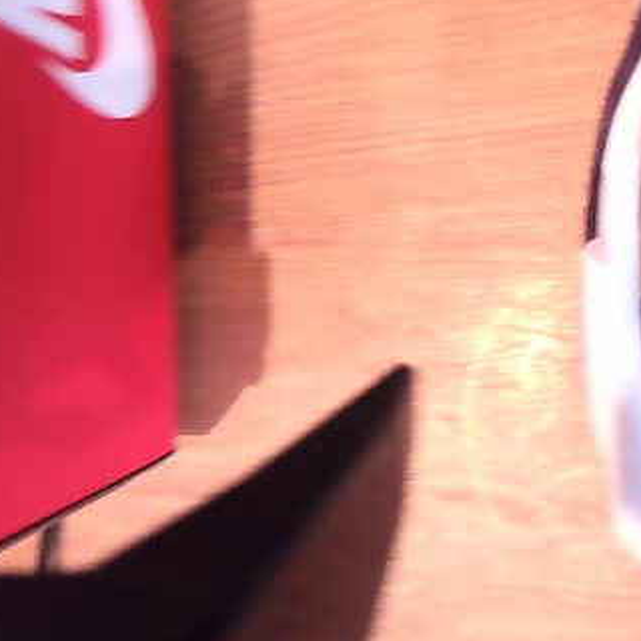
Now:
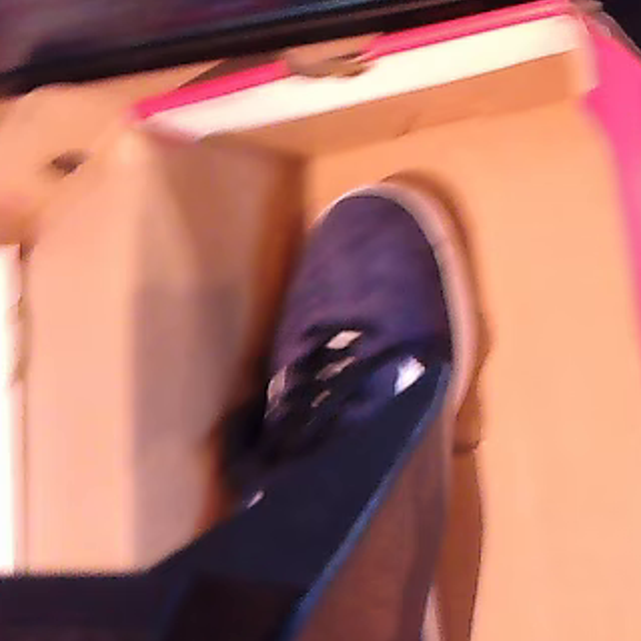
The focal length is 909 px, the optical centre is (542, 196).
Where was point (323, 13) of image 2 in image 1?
out of view
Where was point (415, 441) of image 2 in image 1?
on the gripper
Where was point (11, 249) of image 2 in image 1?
out of view
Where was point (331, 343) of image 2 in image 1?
out of view
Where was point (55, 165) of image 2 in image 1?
out of view
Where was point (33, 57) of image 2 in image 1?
out of view
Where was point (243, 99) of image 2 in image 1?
out of view
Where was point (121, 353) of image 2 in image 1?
out of view
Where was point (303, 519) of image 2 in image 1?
on the gripper
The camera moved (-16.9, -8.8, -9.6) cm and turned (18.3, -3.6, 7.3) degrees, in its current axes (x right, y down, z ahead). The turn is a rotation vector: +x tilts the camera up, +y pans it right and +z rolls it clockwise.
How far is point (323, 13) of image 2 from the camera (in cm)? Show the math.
Match in image 1: out of view, so can't triangulate
Estimated depth ≈ 34.9 cm
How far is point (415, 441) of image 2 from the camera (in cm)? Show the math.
Match in image 1: it moves with the camera, so can't triangulate
Estimated depth ≈ 10.4 cm
